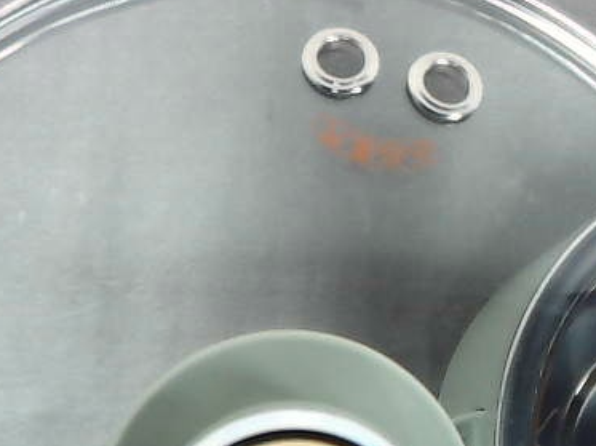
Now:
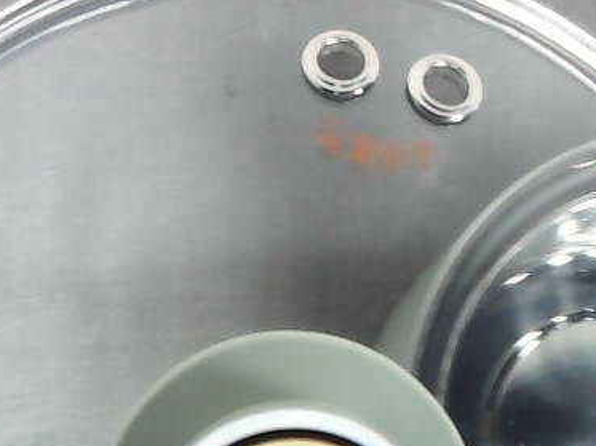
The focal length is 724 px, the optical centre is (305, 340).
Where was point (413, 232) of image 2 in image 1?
[495, 239]
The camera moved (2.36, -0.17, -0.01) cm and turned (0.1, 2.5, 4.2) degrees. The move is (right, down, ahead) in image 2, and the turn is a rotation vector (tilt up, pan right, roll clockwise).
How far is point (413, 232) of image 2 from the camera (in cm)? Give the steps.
Same point in image 1: (495, 239)
Lens distortion: small
Without the rotation = (495, 239) rotated by (-0.1, -2.5, -4.2) degrees = (454, 229)
Shift in x = 454 - 413 = 41 px
Pixels from centre = 454 - 305 = 149 px
Depth = (focal length * move right - pixels from centre * move ahead) / shift = (724 * 2.36 - 149 * (-0.01)) / 41 = (1708.64 - (-1.49)) / 41 = 1710.13 / 41 = 41.7 cm
